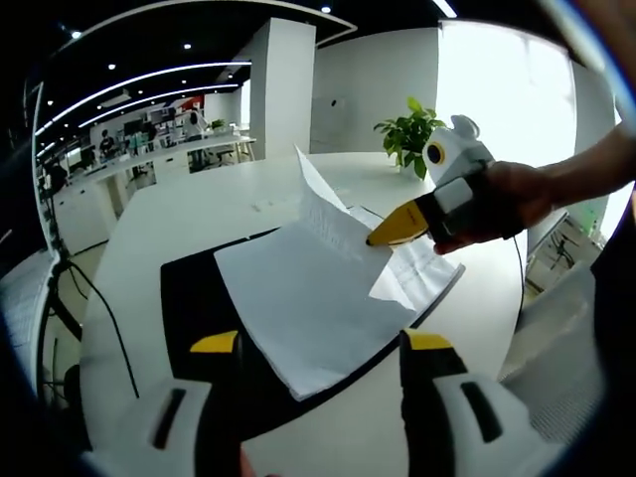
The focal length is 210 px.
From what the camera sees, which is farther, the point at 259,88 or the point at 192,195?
the point at 259,88

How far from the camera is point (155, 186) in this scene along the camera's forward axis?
2.337 ft

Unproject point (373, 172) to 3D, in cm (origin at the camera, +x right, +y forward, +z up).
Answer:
(23.6, 89.5, 29.6)

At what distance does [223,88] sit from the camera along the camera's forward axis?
4955mm

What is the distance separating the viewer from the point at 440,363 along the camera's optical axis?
0.07 metres

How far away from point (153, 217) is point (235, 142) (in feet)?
6.62

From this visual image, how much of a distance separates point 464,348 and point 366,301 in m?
0.16

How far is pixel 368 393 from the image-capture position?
16.8 centimetres

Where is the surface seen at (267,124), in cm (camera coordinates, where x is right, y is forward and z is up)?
(-70.6, 243.9, 150.8)

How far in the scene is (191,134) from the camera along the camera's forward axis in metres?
3.40

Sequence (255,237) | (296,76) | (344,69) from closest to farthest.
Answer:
(255,237) < (296,76) < (344,69)

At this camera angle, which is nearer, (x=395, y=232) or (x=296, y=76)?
(x=395, y=232)

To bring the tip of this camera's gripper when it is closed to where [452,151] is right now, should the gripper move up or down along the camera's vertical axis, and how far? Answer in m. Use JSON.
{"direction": "up", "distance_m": 0.149}

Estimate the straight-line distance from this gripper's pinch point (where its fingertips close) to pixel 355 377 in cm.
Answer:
11.7

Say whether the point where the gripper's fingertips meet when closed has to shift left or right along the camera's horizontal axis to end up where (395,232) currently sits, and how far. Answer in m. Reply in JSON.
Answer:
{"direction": "right", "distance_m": 0.055}

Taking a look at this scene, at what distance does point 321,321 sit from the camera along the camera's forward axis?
243 mm

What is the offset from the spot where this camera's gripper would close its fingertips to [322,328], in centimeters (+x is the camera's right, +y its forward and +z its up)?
(-0.2, 11.8, -4.9)

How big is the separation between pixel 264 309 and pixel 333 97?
3635 millimetres

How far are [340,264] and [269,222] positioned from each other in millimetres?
207

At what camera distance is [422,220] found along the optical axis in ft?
0.50

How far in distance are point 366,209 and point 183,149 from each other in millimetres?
2271

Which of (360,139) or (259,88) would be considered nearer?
(259,88)

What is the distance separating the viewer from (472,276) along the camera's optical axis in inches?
12.69

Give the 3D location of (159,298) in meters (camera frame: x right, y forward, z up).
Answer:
(-0.249, 0.243, -0.094)

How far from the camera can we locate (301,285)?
0.29 m

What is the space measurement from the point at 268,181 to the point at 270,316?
56.3cm

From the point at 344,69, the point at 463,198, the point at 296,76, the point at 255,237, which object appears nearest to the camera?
the point at 463,198
